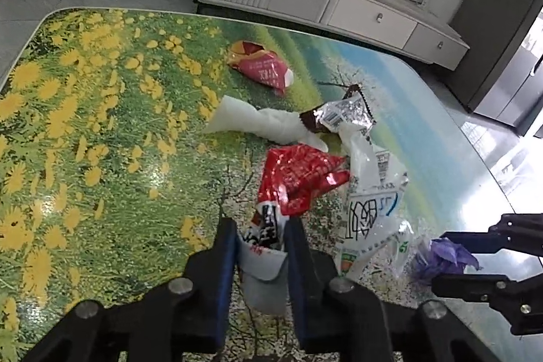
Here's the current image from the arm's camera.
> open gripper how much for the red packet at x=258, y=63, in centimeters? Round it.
Around 3 cm
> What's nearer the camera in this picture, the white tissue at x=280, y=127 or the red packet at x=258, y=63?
The white tissue
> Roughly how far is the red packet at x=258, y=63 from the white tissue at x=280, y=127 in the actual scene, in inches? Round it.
Around 4 in
